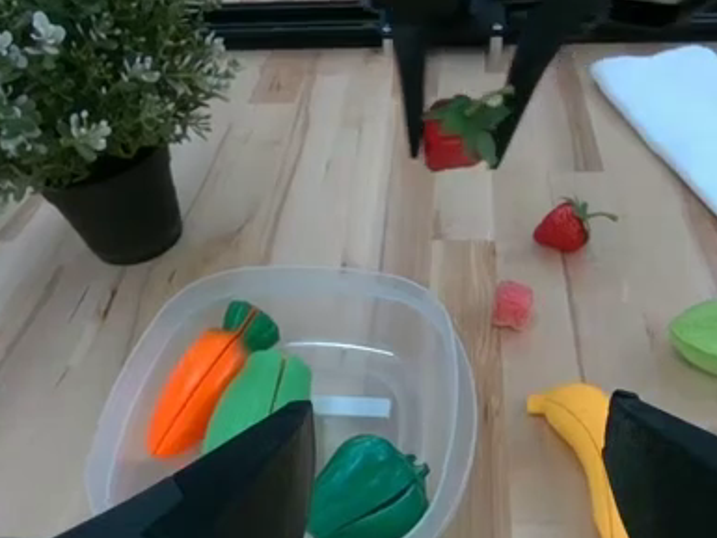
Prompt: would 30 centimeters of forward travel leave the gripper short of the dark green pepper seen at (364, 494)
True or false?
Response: false

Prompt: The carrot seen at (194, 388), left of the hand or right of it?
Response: left

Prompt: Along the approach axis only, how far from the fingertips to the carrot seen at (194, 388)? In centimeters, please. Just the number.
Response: 17.5

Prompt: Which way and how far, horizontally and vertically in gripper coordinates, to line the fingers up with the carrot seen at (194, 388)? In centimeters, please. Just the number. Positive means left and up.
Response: +11.3, -8.0

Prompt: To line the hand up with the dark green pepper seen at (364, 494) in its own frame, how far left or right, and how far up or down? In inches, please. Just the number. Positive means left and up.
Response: +1.0, -4.0

